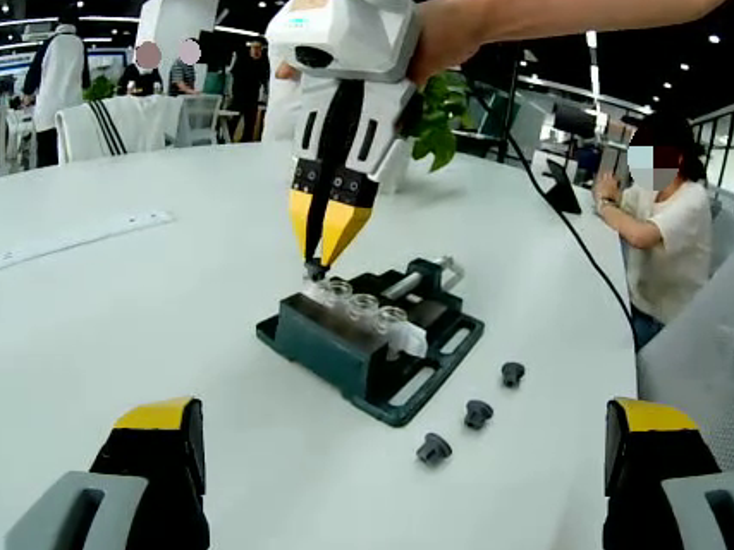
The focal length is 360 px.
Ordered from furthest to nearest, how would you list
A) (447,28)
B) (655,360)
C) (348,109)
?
(655,360) > (348,109) > (447,28)

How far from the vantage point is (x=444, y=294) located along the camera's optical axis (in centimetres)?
32.8

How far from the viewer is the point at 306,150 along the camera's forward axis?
9.33 inches

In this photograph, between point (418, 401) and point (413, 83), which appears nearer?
point (413, 83)

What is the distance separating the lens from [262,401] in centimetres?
21.5

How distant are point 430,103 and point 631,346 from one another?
1.756 ft

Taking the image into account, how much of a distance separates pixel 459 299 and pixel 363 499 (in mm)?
208

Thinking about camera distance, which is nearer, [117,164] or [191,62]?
[117,164]

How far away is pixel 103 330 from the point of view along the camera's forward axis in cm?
23.5

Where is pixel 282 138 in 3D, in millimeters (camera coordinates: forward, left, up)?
(1395, 355, 556)

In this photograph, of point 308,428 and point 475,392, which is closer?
point 308,428

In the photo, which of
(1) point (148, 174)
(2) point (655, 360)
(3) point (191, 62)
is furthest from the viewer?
(3) point (191, 62)

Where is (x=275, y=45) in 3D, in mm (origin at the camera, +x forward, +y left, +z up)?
(166, 53, 124)

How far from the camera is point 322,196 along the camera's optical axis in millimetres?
244

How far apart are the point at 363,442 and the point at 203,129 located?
3136 millimetres

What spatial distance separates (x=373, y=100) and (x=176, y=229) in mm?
349

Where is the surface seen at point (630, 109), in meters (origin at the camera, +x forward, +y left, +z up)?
(4.108, -4.058, 2.545)

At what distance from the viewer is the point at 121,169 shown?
68.4 centimetres

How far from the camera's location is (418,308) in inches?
11.62

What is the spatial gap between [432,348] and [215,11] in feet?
20.17

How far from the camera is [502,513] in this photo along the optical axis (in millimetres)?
156

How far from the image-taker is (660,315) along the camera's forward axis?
0.83 metres

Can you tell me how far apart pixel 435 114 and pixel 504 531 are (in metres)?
0.65
